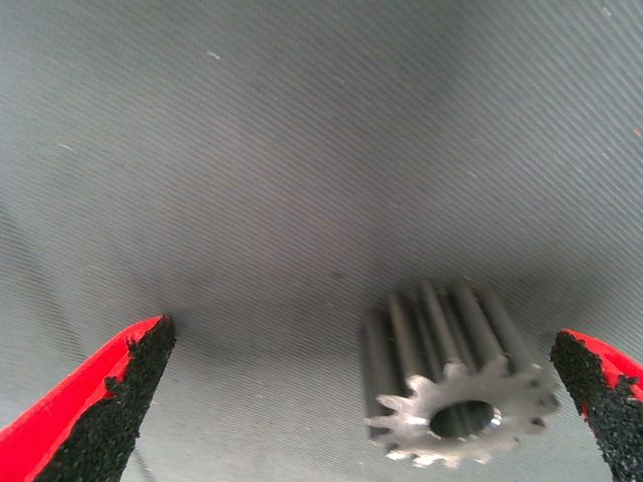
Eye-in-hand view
(1) Compute the depth of the point at (627,433) in camera coordinates. Answer in centimetres. Answer in JSON.
Solution: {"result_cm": 7.1}
(2) What's the distance to the gear seen at (457,386) from the camera position? Answer in centimetres. Answer in JSON.
Solution: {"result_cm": 7.1}
(3) What's the camera depth reading for the point at (572,142)? Answer in centimetres. Answer in JSON.
Solution: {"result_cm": 7.4}
(4) What is the distance between the camera and the point at (173,94)? Answer in centimetres. Answer in JSON.
Solution: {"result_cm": 6.7}
(5) I want to know how far the point at (132,393) is from the camera. Answer in centimetres. Answer in JSON.
Solution: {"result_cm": 7.4}
